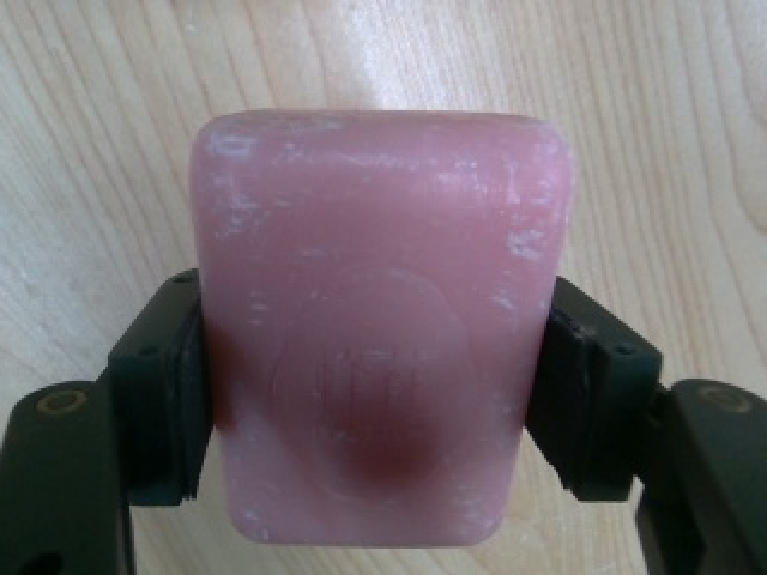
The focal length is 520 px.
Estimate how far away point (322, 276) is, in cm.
6.1
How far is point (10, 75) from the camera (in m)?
0.119
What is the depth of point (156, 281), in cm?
13.5
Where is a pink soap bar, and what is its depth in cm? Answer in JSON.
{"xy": [379, 216], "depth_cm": 5.8}
